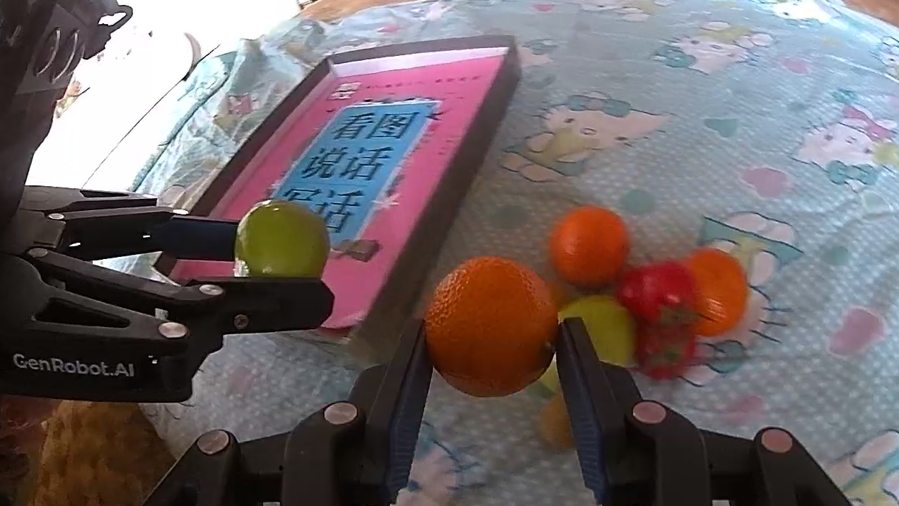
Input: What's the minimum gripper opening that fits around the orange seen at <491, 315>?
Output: 3cm
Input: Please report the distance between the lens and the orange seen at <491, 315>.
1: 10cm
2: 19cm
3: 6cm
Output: 1
